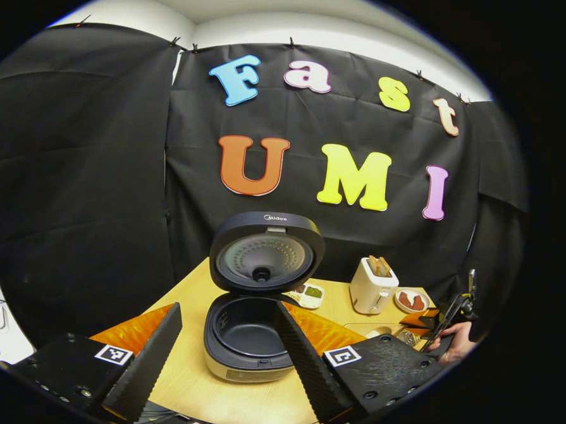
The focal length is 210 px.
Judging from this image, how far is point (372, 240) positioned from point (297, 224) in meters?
0.688

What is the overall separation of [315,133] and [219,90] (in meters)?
0.519

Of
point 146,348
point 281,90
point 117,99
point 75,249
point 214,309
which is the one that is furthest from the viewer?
point 281,90

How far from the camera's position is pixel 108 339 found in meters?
0.052

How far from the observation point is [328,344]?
0.083m

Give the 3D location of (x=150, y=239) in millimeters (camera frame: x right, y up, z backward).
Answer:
(-610, -147, -786)

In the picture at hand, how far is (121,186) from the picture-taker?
0.604 metres

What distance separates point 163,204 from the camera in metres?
0.845

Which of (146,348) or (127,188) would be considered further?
(127,188)

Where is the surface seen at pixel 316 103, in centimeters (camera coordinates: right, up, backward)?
(18.2, 55.2, -78.8)

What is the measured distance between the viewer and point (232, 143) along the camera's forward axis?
2.769ft

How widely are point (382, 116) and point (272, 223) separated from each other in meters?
0.856

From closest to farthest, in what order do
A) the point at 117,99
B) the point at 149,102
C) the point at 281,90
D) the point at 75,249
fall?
the point at 75,249 < the point at 117,99 < the point at 149,102 < the point at 281,90

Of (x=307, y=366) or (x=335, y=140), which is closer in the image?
(x=307, y=366)

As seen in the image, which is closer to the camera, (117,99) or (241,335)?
(241,335)

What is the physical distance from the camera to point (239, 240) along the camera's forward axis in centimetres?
34.3

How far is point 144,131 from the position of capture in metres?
0.652

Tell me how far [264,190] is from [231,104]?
0.494 meters

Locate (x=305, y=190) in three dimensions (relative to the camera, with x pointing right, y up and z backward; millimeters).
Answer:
(99, 106, -876)

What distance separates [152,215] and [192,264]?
1.214ft

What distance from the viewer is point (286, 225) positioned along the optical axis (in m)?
0.317

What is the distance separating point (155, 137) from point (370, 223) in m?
1.065

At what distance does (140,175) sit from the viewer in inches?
27.07
